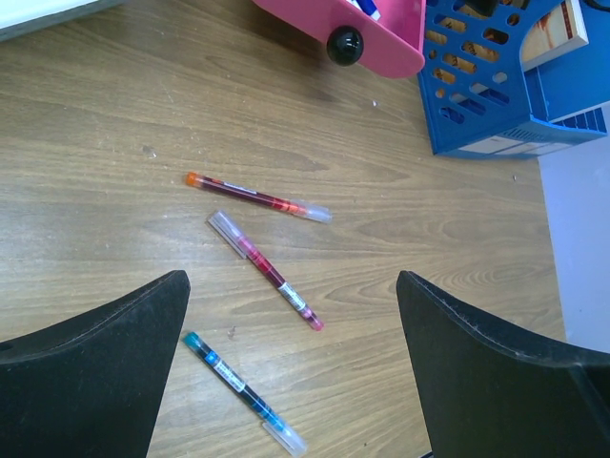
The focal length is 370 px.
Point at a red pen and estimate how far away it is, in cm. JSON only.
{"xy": [219, 219], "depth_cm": 29.7}
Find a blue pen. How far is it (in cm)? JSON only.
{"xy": [276, 426], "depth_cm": 30.0}
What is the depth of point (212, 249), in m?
0.296
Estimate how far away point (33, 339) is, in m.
0.081
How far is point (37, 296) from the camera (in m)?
0.224
